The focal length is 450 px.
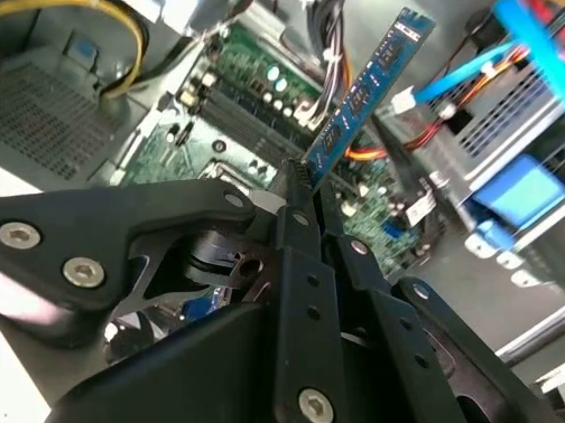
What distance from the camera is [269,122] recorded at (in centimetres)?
32.7

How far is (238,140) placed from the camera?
0.34m

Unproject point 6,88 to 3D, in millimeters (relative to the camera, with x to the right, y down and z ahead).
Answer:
(-162, -72, 255)

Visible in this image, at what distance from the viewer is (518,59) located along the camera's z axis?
245 millimetres

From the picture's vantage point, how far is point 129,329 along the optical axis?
339 millimetres

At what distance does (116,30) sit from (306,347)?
1.034ft

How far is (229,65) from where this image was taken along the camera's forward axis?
0.32 meters

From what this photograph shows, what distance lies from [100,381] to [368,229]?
338 millimetres

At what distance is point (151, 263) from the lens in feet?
0.33

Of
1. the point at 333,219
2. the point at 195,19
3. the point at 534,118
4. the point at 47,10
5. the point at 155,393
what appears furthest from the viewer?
the point at 47,10

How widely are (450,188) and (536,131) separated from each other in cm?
5.0

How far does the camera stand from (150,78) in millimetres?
318

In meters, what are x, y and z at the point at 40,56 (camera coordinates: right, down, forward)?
(-0.170, -0.109, 0.307)

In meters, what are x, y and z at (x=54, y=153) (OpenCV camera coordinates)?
(-0.126, -0.032, 0.240)

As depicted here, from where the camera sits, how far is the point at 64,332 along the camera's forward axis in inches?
2.72

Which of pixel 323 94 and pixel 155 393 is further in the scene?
pixel 323 94

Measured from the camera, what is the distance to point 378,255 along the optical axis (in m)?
0.40

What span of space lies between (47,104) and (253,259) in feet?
0.73

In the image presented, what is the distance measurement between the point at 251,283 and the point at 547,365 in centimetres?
22.8

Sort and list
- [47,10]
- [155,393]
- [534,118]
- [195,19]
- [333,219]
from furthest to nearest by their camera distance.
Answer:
[47,10], [534,118], [195,19], [333,219], [155,393]

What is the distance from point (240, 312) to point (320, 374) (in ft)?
0.07

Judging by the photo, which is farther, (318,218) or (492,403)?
(318,218)

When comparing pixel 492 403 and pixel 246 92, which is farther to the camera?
pixel 246 92
